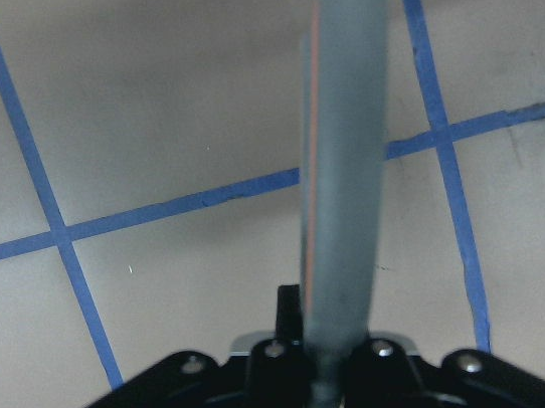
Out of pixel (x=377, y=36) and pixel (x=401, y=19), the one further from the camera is pixel (x=401, y=19).
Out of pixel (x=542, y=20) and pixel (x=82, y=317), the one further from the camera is pixel (x=82, y=317).
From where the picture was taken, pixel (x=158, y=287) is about three hundred six millimetres away.
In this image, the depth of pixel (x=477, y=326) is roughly two hundred ninety-five millimetres.
